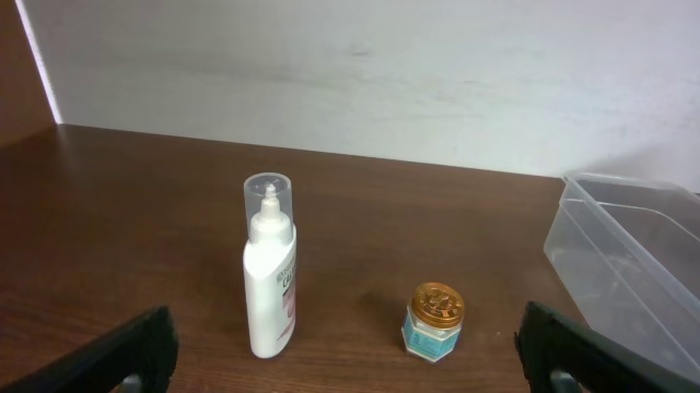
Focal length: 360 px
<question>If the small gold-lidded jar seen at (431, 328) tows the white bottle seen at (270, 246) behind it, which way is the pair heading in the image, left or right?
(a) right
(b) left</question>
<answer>(a) right</answer>
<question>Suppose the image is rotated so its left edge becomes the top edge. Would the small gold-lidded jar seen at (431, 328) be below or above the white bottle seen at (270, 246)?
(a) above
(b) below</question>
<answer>(b) below</answer>
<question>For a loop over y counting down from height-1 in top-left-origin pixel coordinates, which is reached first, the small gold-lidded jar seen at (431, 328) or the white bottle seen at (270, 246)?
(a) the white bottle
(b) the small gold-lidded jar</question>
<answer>(b) the small gold-lidded jar</answer>
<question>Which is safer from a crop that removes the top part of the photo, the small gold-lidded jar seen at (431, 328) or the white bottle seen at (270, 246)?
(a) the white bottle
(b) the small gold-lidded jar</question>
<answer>(b) the small gold-lidded jar</answer>
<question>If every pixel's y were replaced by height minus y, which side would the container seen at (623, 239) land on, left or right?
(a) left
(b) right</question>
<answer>(b) right</answer>
